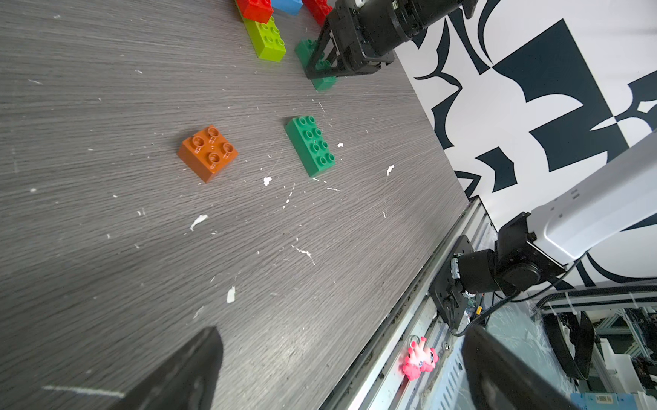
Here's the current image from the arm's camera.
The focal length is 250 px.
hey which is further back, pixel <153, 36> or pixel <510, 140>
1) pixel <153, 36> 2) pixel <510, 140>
2)
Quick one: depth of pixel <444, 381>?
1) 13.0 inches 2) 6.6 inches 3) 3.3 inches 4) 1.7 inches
1)
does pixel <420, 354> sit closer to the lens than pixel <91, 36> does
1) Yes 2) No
2)
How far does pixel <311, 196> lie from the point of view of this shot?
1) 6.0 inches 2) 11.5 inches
2)
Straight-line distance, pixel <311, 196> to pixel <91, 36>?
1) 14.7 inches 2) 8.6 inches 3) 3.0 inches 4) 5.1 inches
2)
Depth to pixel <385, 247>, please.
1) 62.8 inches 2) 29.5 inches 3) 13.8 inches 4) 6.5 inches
3)
